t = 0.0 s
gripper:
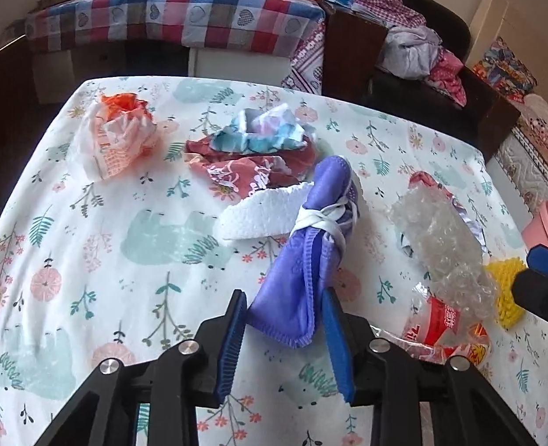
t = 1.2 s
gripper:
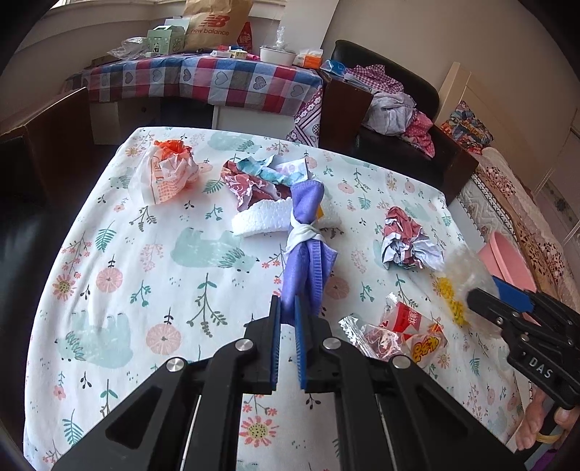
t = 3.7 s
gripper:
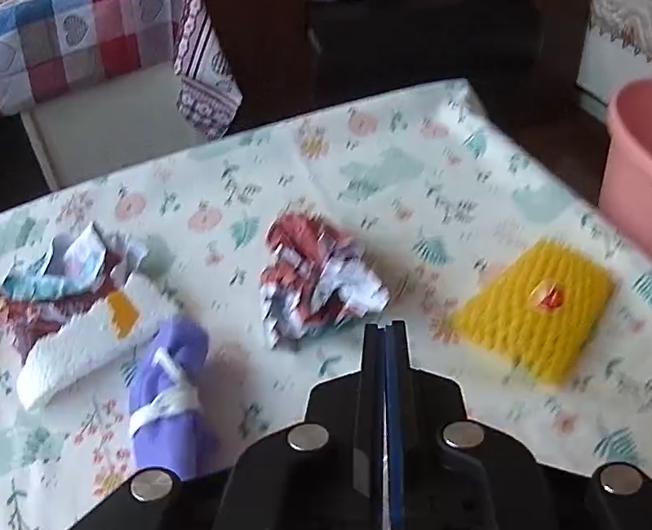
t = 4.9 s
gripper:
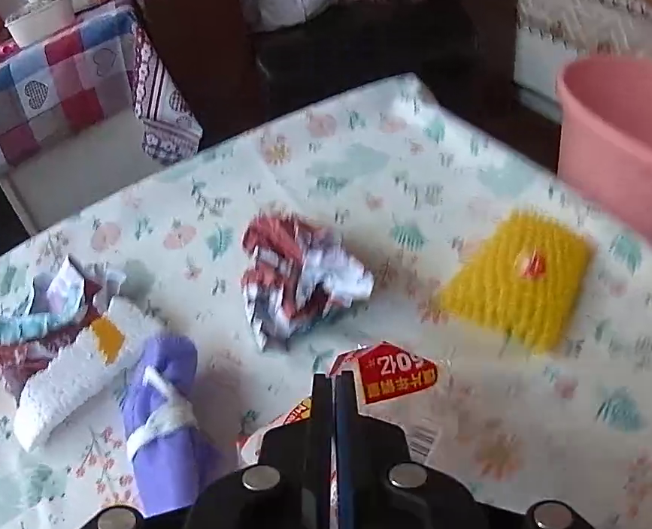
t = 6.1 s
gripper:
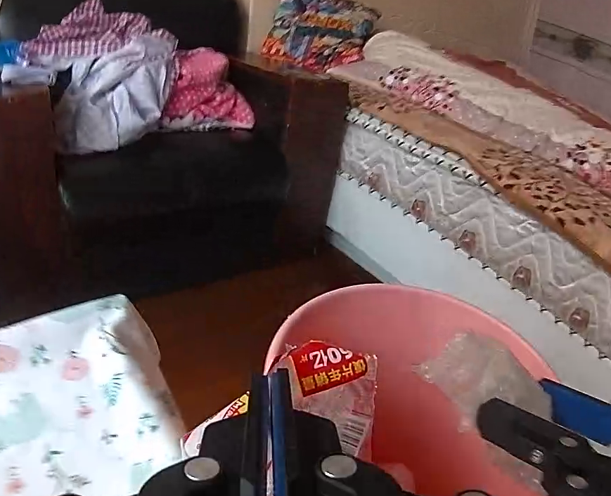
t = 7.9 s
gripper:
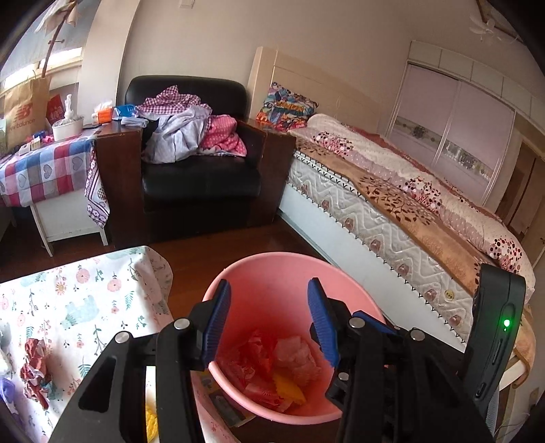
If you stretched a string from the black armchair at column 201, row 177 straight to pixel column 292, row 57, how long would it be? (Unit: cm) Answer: 125.0 cm
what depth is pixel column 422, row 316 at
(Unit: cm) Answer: 61.4 cm
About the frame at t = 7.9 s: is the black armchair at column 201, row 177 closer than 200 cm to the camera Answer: yep
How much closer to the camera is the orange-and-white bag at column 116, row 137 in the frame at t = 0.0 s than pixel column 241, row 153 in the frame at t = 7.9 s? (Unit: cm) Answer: 91.4 cm
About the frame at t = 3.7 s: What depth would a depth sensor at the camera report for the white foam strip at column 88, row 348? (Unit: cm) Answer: 23.0 cm
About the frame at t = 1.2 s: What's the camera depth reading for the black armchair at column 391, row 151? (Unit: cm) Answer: 84.8 cm
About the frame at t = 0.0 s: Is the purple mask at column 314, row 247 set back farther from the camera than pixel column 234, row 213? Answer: nope
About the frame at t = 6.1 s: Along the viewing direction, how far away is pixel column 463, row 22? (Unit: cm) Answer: 209.8 cm
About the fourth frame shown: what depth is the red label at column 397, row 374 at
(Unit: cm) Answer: 13.2 cm
